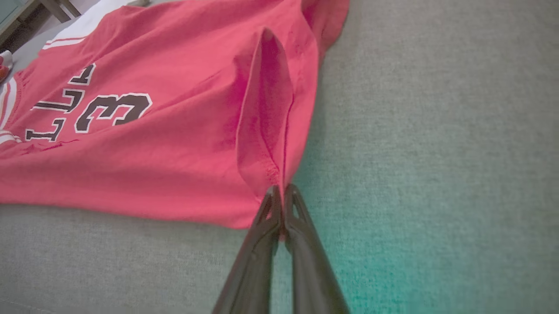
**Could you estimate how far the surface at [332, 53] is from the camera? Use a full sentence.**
Measured from the camera, the surface at [332, 53] is 15.0 centimeters away.

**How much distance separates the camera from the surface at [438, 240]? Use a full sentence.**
The distance from the camera to the surface at [438, 240] is 10.3 centimeters.

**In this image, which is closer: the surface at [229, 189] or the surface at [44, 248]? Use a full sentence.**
Of the surface at [229, 189] and the surface at [44, 248], nearest the camera position is the surface at [229, 189].

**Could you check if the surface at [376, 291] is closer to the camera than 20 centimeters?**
yes

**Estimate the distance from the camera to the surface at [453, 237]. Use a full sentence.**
Measured from the camera, the surface at [453, 237] is 10.2 centimeters away.

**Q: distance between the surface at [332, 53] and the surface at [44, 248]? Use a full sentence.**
The surface at [332, 53] and the surface at [44, 248] are 27.0 centimeters apart.

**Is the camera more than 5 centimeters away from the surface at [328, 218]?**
yes

